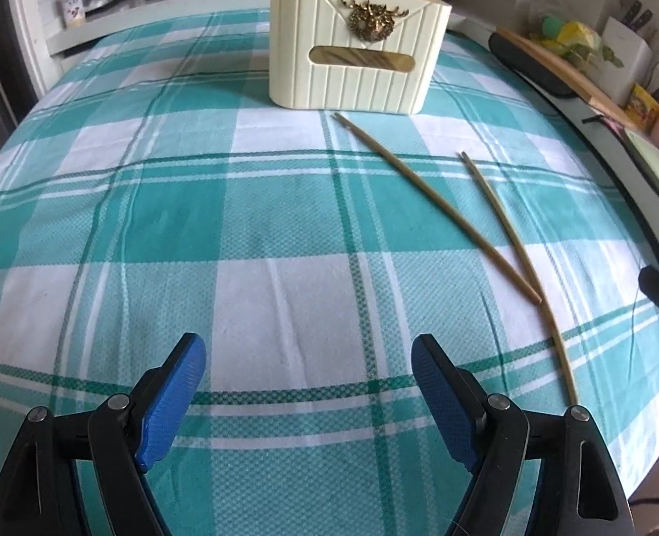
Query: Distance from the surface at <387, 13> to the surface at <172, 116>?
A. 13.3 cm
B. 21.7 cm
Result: B
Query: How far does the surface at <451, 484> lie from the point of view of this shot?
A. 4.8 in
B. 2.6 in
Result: A
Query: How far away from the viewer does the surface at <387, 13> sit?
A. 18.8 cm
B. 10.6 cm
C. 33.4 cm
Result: A
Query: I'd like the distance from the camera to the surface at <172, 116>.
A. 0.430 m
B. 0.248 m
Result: B
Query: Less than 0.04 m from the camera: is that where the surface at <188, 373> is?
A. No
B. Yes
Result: A
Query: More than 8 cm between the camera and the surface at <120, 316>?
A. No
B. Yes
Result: B
